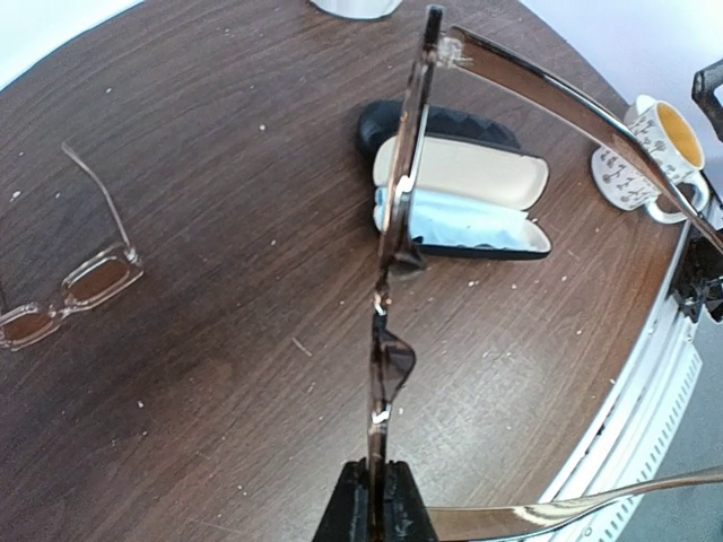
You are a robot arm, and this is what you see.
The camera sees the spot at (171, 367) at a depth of 24.6 cm.
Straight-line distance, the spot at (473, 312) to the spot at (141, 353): 26.6 cm.
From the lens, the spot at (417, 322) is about 29.8 cm away.
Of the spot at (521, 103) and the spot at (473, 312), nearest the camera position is the spot at (473, 312).
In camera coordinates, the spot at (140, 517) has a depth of 20.9 cm.
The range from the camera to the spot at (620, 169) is 34.9 cm.
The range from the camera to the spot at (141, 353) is 24.3 cm.
